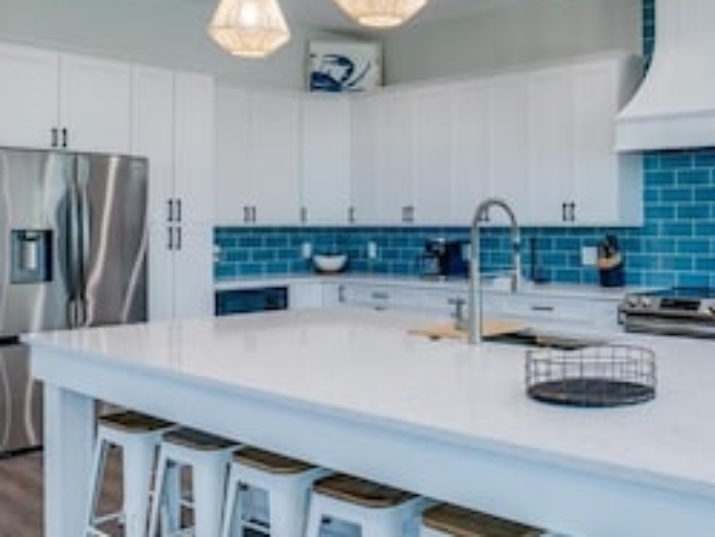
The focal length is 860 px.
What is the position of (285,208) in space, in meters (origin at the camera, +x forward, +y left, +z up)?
(6.70, 0.48, 0.45)

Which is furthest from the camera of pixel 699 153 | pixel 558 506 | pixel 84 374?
pixel 699 153

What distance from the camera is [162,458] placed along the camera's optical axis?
10.3ft

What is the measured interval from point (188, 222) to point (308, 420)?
3971 mm

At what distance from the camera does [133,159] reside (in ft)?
18.6

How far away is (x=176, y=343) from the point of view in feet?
10.2

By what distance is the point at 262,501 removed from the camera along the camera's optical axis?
11.6ft

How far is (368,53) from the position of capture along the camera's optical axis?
6925mm

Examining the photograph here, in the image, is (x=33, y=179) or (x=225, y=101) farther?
(x=225, y=101)

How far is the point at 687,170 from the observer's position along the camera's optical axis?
485cm

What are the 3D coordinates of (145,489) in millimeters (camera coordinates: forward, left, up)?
(3149, 672, -739)

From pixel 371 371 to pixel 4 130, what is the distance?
12.0ft

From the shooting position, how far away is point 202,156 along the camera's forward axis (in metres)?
6.02

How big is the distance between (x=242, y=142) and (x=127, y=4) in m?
1.13

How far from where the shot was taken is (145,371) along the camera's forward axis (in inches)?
111

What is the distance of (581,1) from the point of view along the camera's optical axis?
5480 millimetres

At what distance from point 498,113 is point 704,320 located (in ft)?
7.31

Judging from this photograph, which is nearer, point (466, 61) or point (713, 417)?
point (713, 417)

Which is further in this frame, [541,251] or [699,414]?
[541,251]

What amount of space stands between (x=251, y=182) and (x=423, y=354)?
13.5 feet

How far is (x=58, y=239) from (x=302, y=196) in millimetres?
1862

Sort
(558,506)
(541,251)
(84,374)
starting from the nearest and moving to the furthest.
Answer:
(558,506)
(84,374)
(541,251)

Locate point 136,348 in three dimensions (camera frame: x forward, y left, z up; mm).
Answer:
(3019, 672, -256)
